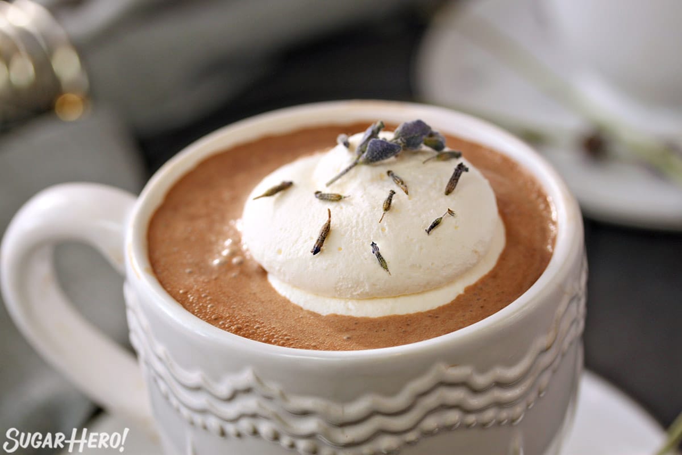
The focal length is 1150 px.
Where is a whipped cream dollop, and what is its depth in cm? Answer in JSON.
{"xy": [361, 228], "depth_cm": 22.0}
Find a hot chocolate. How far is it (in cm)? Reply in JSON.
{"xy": [279, 321], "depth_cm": 21.8}
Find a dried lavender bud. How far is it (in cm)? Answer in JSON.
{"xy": [323, 234], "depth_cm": 22.0}
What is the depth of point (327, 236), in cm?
22.0
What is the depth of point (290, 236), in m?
0.223
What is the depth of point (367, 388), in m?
0.207
